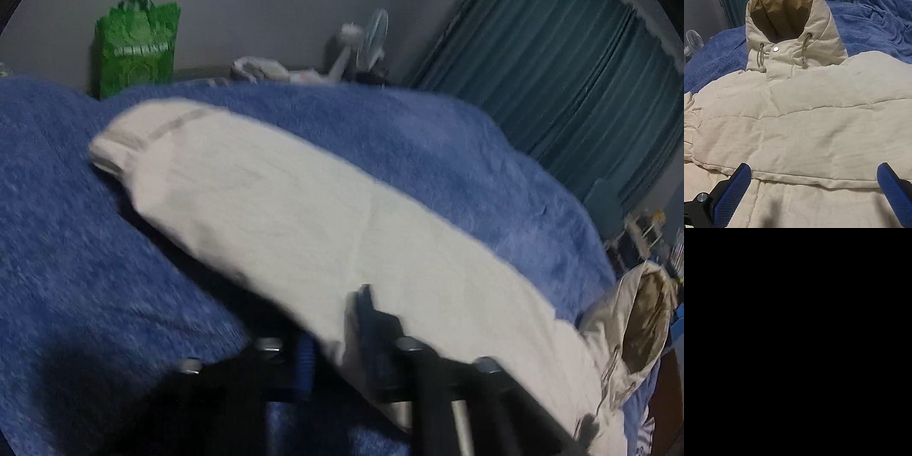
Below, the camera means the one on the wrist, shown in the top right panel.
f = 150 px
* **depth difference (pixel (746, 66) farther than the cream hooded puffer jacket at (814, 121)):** 26.4 centimeters
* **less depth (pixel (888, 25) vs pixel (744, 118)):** pixel (744, 118)
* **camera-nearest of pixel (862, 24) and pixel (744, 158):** pixel (744, 158)
